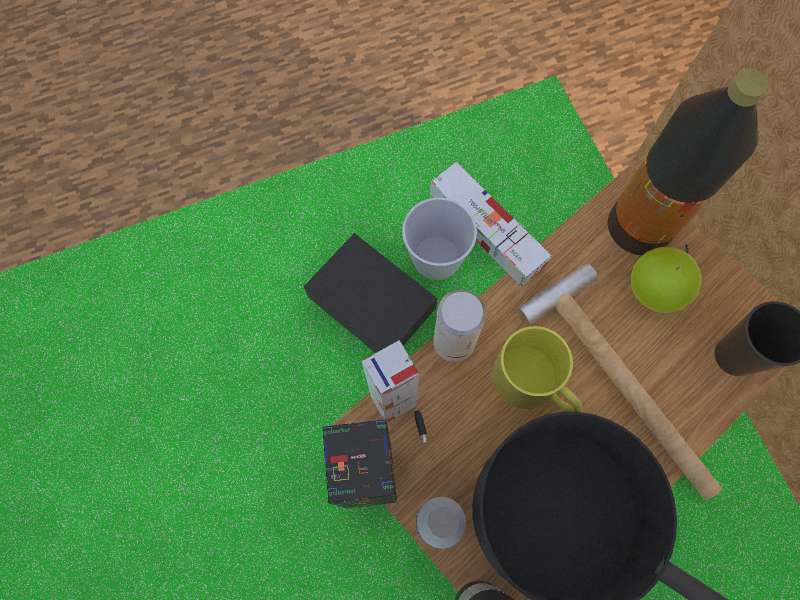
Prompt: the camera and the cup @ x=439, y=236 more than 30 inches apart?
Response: yes

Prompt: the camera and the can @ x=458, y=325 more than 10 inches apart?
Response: yes

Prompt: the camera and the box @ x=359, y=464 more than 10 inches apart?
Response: yes

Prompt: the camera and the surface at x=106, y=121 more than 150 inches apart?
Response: no

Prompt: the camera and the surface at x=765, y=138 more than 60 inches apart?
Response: no

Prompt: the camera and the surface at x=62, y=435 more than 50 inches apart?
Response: no

